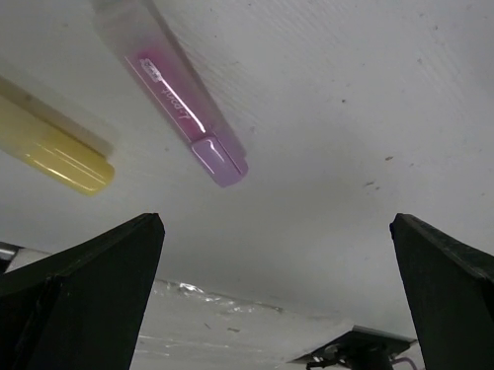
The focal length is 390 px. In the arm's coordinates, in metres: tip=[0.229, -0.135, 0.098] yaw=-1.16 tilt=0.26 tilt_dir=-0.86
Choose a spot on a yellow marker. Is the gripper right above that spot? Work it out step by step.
Yellow marker: at (7, 126)
Going straight down, the gripper lands at: (241, 94)
Error right in the image ≈ -0.109 m
Error up in the image ≈ 0.009 m (as if seen from straight overhead; perspective puts the point's pixel below the landing spot)
Image right, in the arm's axes = (cos(yaw), sin(yaw)) = (cos(-1.16), sin(-1.16)) = (0.399, -0.917)
Image up, in the arm's axes = (-sin(yaw), cos(yaw)) = (0.917, 0.399)
Move = error right × image right + error up × image up = -0.109 × (0.399, -0.917) + 0.009 × (0.917, 0.399) = (-0.035, 0.104) m
Goal = tip + move = (0.229, -0.135) + (-0.035, 0.104) = (0.194, -0.031) m
Distance to move = √((-0.035)² + 0.104²) = 0.110 m
Lined up (within 0.02 m)? 0.110 ≥ 0.02, so no
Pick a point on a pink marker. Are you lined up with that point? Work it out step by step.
Pink marker: at (127, 21)
Going straight down, the gripper lands at: (241, 94)
Error right in the image ≈ -0.045 m
Error up in the image ≈ 0.047 m
Image right, in the arm's axes = (cos(yaw), sin(yaw)) = (cos(-1.16), sin(-1.16)) = (0.399, -0.917)
Image up, in the arm's axes = (-sin(yaw), cos(yaw)) = (0.917, 0.399)
Move = error right × image right + error up × image up = -0.045 × (0.399, -0.917) + 0.047 × (0.917, 0.399) = (0.025, 0.060) m
Goal = tip + move = (0.229, -0.135) + (0.025, 0.060) = (0.254, -0.075) m
Distance to move = √(0.025² + 0.060²) = 0.065 m
Lined up (within 0.02 m)? 0.065 ≥ 0.02, so no
